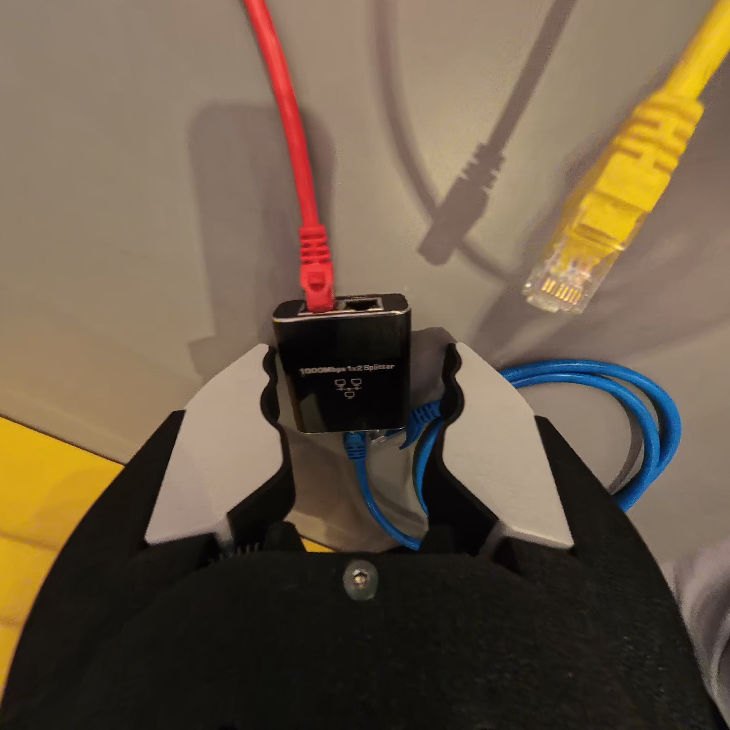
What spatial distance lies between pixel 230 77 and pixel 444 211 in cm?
8.1

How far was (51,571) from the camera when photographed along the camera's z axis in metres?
0.053

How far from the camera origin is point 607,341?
0.465 feet

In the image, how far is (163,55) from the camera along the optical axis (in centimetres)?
9.2

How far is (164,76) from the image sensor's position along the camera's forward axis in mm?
94

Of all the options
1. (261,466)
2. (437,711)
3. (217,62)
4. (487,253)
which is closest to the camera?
(437,711)

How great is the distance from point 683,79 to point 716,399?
16.6 centimetres

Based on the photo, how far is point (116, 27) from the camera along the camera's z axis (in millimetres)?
89

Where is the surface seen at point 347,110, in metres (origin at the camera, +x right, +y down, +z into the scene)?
(-0.006, -0.082, 0.099)

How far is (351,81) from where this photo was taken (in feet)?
0.313

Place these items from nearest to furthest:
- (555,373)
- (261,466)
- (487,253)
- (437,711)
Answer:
1. (437,711)
2. (261,466)
3. (487,253)
4. (555,373)

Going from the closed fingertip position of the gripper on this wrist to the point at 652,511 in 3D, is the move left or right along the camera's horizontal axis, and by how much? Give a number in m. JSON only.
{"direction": "right", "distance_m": 0.195}

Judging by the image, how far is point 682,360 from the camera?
14.7 centimetres

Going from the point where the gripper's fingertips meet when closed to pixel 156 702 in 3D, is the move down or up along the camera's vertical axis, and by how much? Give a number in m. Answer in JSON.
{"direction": "down", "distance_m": 0.050}

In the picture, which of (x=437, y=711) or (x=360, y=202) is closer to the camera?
(x=437, y=711)

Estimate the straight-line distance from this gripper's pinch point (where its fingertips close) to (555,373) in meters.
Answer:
0.092

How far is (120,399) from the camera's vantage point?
0.156 metres

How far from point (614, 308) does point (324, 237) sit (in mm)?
127

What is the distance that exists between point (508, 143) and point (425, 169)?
0.029 meters

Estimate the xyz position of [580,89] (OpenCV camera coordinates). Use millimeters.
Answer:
(68, -87, 97)

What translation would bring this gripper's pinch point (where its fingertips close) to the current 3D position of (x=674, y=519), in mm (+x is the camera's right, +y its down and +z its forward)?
(214, 115, 67)

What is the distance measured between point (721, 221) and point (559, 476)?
0.129 metres

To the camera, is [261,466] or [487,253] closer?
[261,466]

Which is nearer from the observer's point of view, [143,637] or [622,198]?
[143,637]

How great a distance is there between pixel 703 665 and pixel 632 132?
474 millimetres

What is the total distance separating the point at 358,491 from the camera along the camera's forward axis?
0.636ft

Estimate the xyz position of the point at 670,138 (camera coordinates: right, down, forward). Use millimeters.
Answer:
(69, -51, 69)
